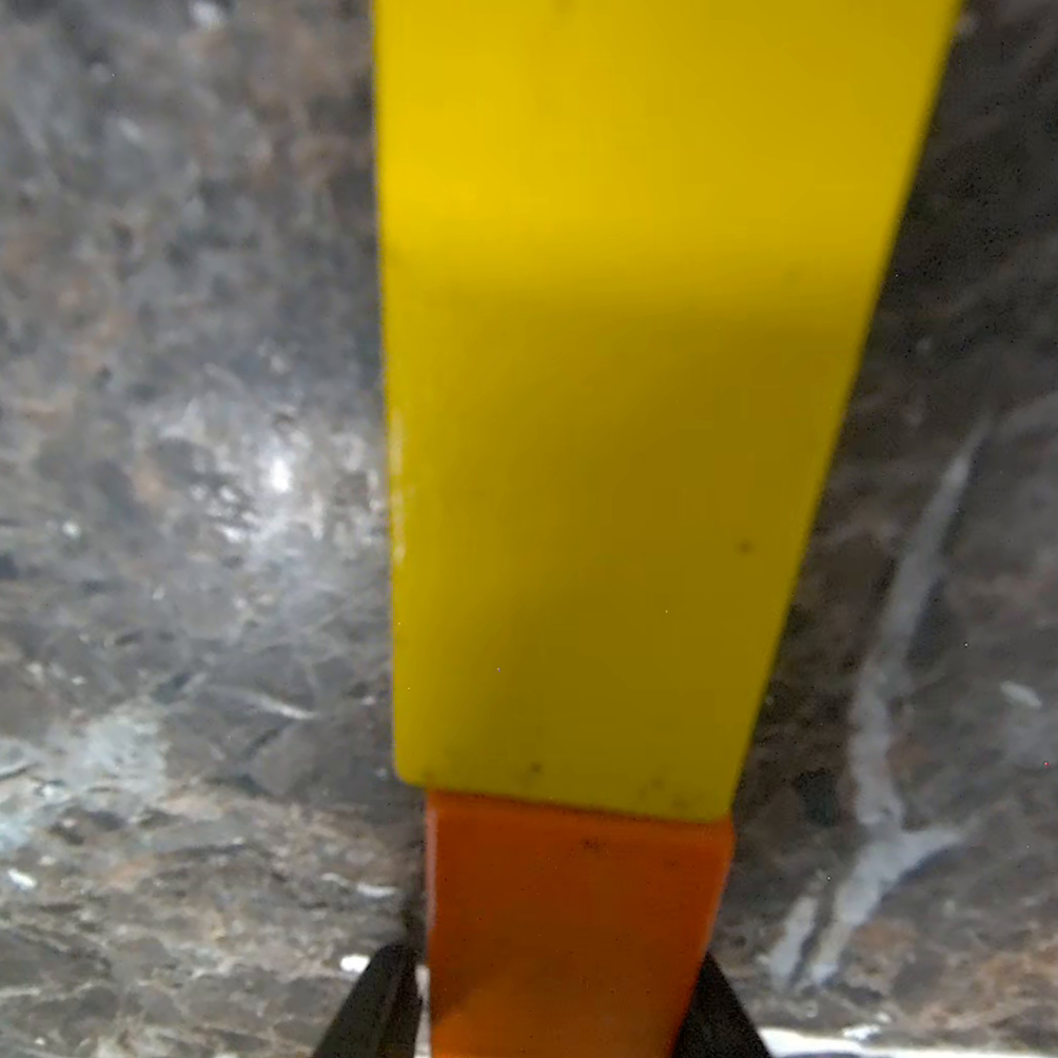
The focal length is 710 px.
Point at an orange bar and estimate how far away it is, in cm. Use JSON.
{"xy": [576, 899], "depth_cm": 6.9}
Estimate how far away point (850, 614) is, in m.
0.068
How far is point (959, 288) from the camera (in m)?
0.054
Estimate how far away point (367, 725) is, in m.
0.080
